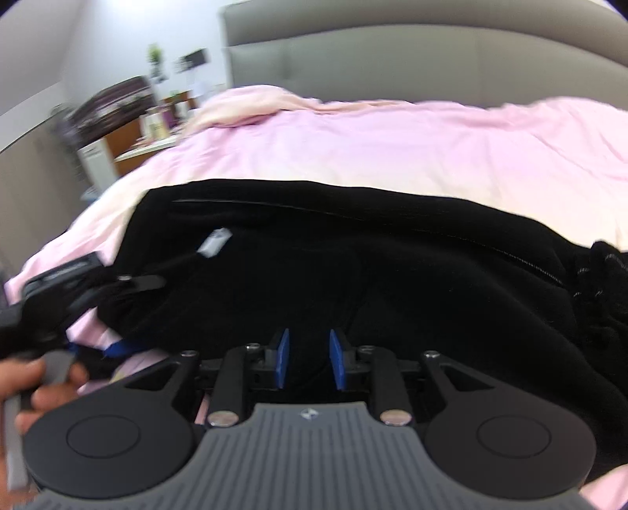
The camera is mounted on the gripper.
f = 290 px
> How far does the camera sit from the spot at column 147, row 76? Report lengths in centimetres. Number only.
134.8
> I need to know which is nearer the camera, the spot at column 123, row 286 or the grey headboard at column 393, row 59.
spot at column 123, row 286
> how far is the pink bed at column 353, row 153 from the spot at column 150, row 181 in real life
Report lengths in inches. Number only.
16.2
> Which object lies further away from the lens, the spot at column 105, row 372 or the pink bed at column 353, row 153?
pink bed at column 353, row 153
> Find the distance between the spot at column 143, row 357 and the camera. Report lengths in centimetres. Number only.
23.5
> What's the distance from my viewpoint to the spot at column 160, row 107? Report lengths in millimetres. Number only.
1245
